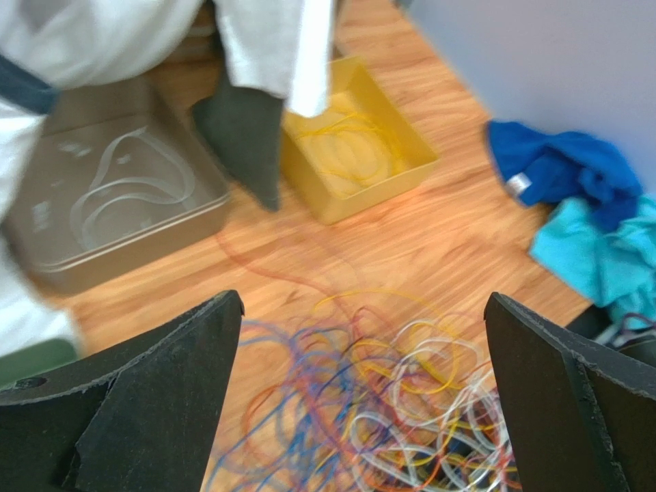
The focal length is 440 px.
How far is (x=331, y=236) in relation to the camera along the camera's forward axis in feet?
1.778

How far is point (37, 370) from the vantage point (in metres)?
0.344

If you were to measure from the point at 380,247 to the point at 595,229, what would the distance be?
13.39 inches

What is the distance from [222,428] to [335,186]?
0.318m

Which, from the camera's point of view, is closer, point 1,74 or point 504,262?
point 1,74

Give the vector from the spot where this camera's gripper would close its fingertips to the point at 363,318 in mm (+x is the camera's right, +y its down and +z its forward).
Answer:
(28, 61, 349)

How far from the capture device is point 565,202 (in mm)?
638

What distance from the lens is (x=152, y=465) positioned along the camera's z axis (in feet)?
0.299

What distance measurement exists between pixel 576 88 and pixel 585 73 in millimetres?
27

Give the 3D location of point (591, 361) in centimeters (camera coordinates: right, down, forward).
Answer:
(5.2, 2.3, 8.3)

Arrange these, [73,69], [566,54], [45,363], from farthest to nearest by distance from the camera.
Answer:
[566,54] > [73,69] > [45,363]

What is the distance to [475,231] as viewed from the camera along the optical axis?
618 mm

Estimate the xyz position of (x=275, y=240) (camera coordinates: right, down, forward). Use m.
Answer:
(-0.059, -0.006, 0.516)

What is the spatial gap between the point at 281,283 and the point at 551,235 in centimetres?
42.2

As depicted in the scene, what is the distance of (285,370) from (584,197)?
19.94 inches

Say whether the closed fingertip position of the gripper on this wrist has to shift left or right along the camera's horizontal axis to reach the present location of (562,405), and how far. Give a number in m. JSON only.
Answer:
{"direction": "right", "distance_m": 0.037}

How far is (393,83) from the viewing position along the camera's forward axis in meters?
0.738

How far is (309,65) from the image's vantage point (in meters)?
0.288

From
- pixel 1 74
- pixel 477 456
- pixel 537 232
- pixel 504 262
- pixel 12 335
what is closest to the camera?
pixel 1 74

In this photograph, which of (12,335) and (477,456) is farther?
(477,456)

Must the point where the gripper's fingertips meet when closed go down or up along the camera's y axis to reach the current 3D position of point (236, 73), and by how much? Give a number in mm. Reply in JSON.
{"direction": "up", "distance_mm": 169}

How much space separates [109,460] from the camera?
7.7 centimetres

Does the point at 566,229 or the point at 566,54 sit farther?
the point at 566,54

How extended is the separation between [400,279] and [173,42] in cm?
34.1

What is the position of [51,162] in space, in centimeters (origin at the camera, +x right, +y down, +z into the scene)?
(-28.6, -8.6, 48.3)

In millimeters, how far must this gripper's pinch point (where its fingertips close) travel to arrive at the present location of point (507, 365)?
49

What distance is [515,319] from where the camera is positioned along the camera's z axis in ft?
0.386
